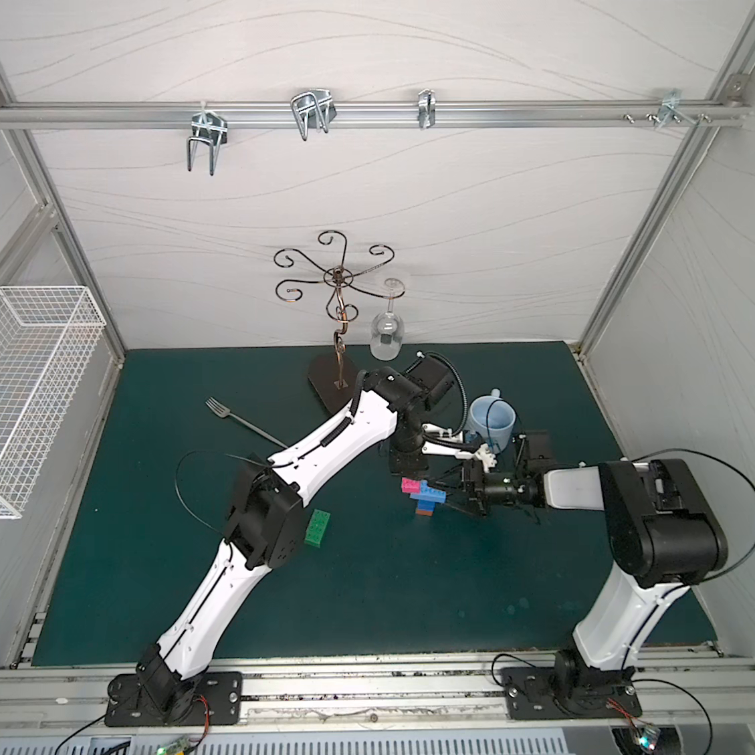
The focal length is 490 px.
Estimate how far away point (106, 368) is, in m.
1.229
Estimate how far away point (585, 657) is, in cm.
64.8
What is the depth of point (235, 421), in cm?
111.1
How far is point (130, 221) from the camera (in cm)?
101.3
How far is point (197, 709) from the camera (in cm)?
73.9
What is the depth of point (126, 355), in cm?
125.0
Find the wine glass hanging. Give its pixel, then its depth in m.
(388, 334), 0.996 m
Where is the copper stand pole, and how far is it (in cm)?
(338, 280), 91.6 cm
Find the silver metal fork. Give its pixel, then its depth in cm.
(218, 408), 113.3 cm
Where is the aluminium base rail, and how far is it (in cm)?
(681, 687), 68.1 cm
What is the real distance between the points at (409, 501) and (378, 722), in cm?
35.4
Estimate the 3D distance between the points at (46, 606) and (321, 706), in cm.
50.1
